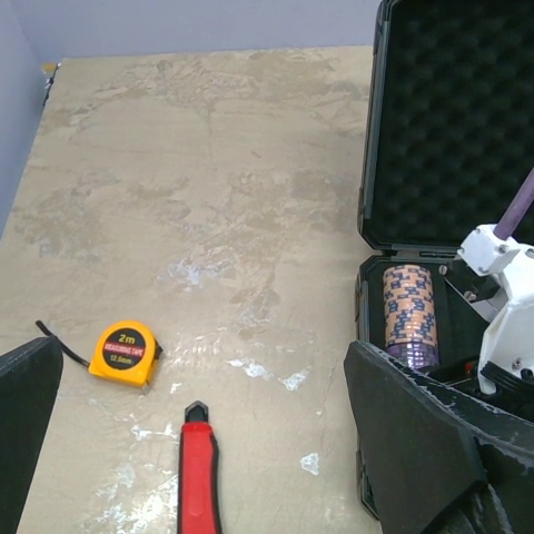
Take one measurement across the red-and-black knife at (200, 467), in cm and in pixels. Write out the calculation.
Physical size ≈ 3.0 cm
Edge pixels: (179, 467), (217, 467)
Apparent size = 217 - 179 = 38 px
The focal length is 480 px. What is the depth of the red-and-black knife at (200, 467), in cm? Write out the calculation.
Depth = focal length * physical size / apparent size = 480 * 3.0 / 38 = 37.9 cm
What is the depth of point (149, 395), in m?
0.43
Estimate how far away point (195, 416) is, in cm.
41.5
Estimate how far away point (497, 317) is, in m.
0.23
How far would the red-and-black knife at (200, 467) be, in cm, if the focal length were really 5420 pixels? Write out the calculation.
Depth = focal length * physical size / apparent size = 5420 * 3.0 / 38 = 427.9 cm
